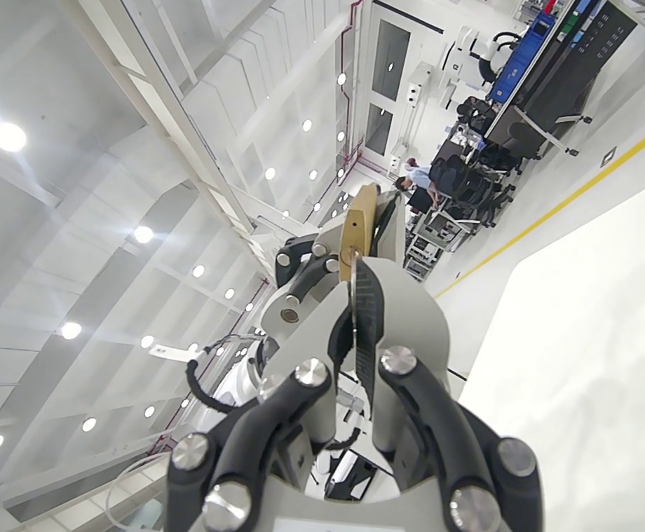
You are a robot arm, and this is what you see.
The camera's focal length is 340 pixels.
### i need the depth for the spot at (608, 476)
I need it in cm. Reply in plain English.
Looking through the camera, the spot at (608, 476) is about 23.3cm away.

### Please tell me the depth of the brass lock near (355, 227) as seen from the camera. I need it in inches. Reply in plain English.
In camera coordinates, the brass lock near (355, 227) has a depth of 9.3in.

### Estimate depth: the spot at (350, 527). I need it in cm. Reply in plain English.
The spot at (350, 527) is at a depth of 6.3cm.

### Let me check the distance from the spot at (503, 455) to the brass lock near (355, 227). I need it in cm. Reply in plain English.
The real-world distance between the spot at (503, 455) and the brass lock near (355, 227) is approximately 17.9cm.

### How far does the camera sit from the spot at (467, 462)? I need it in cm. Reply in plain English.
The camera is separated from the spot at (467, 462) by 7.0cm.

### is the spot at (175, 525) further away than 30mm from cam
yes

